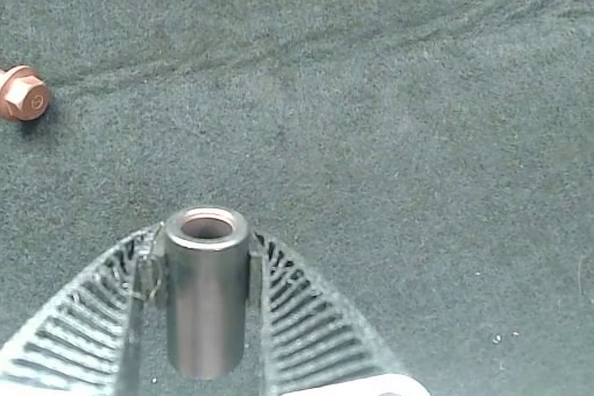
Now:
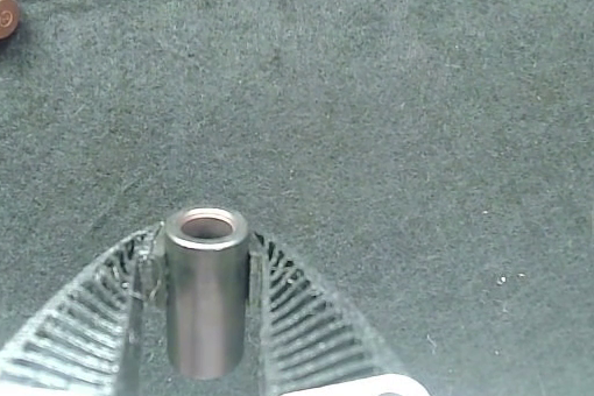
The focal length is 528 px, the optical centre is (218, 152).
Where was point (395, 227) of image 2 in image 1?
[393, 289]
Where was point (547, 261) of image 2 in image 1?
[539, 320]
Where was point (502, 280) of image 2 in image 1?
[497, 338]
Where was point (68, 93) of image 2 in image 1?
[91, 168]
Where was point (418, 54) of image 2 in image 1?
[409, 128]
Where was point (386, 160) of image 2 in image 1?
[382, 225]
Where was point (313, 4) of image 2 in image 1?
[312, 84]
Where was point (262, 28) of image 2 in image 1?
[267, 107]
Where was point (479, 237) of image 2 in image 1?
[473, 297]
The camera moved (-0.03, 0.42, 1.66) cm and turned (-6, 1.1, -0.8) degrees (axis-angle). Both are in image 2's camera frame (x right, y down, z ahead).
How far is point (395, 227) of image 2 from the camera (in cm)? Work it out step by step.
Same point in image 1: (393, 289)
Lens distortion: small
With the camera's turn undone = (393, 289) rotated by (6, -1.1, 0.8) degrees = (377, 233)
Disparity in x = 377 - 395 = -18 px
Pixels from centre = 377 - 218 = 159 px
Depth = (focal length * move right - pixels from centre * move ahead) / disparity = (528 * (-0.03) - 159 * 1.66) / (-18) = (-15.84 - 263.94) / (-18) = -279.78 / (-18) = 15.5 cm
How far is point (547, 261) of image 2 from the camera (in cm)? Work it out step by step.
Same point in image 1: (539, 320)
Lens distortion: small
With the camera's turn undone = (539, 320) rotated by (6, -1.1, 0.8) degrees = (515, 264)
Disparity in x = 515 - 547 = -32 px
Pixels from centre = 515 - 218 = 297 px
Depth = (focal length * move right - pixels from centre * move ahead) / disparity = (528 * (-0.03) - 297 * 1.66) / (-32) = (-15.84 - 493.02) / (-32) = -508.86 / (-32) = 15.9 cm
